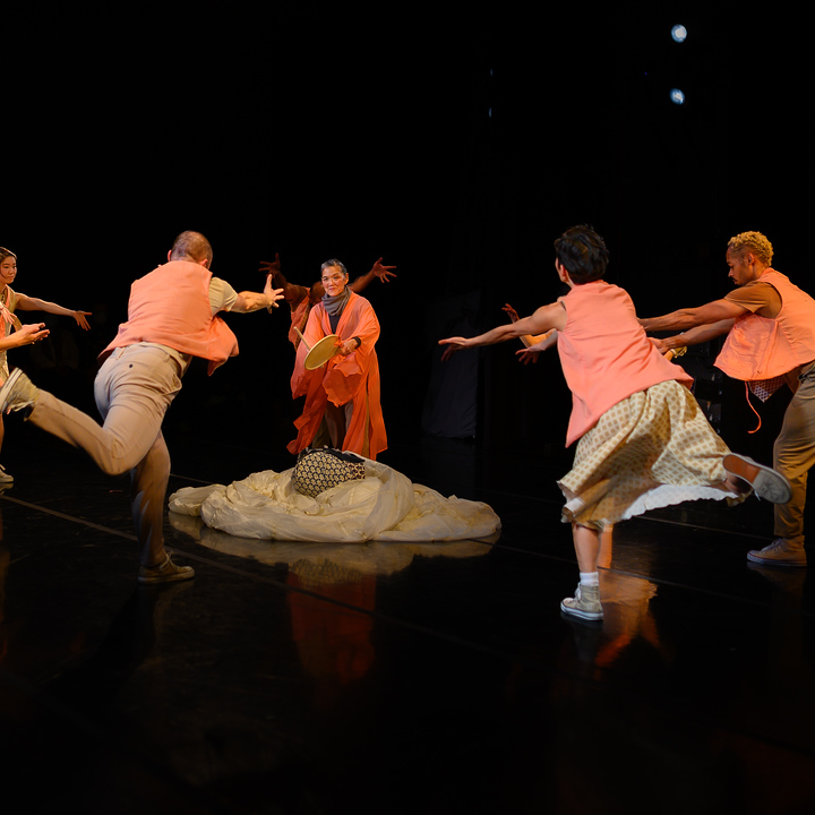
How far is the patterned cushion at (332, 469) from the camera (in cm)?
455.9
